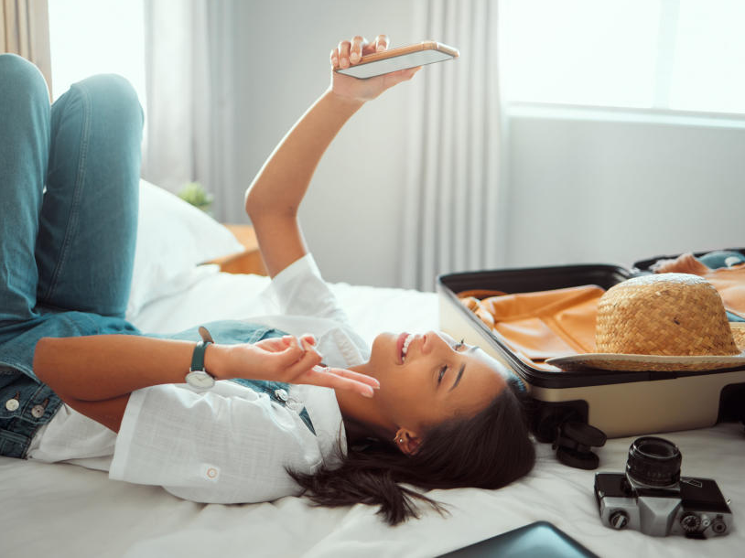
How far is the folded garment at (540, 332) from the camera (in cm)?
133.9
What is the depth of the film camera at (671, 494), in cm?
78.2
